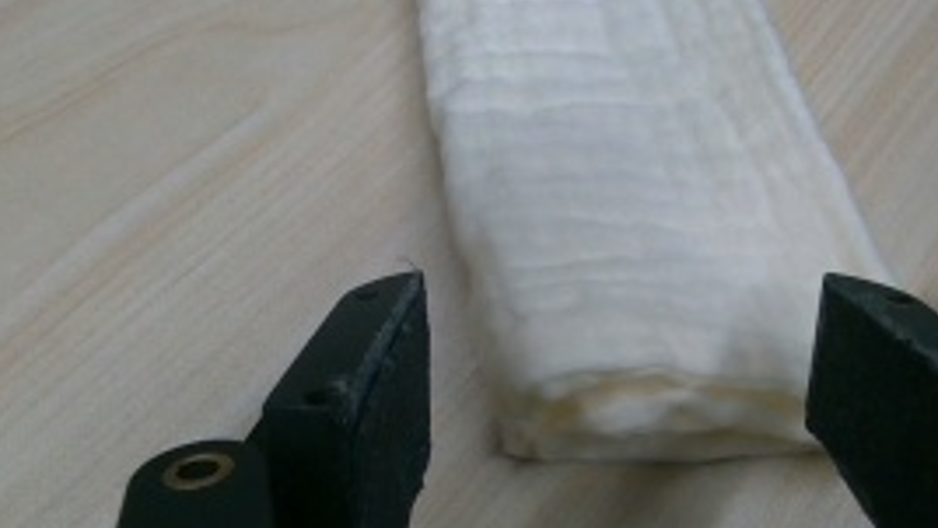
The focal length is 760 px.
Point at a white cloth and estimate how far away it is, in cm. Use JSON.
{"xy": [652, 208], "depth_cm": 15.1}
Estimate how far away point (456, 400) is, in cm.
13.0
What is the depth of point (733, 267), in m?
0.146
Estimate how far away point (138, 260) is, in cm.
13.8
